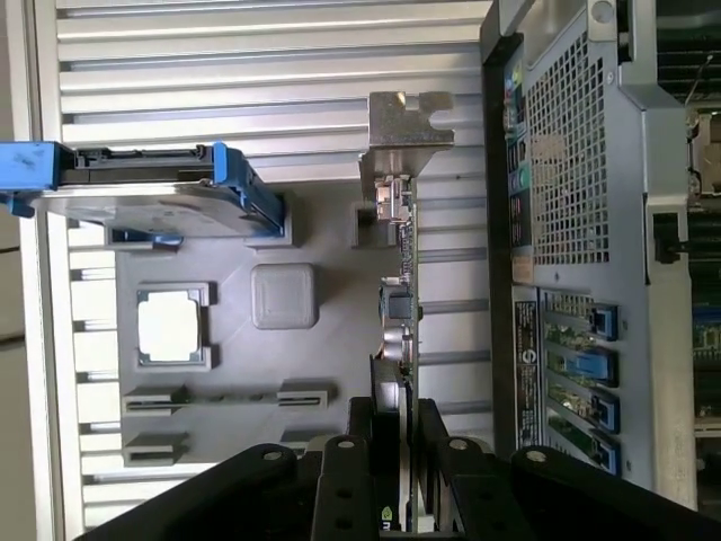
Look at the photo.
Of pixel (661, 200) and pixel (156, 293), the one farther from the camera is pixel (156, 293).
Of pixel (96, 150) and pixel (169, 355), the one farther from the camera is pixel (169, 355).
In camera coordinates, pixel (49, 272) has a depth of 33.6 cm.
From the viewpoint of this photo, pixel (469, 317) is 34.0 cm away.
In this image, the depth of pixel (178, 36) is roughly 33.7 cm.
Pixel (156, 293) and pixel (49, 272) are 9.5 cm apart.
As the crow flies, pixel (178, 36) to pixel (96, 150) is 20.1 cm.
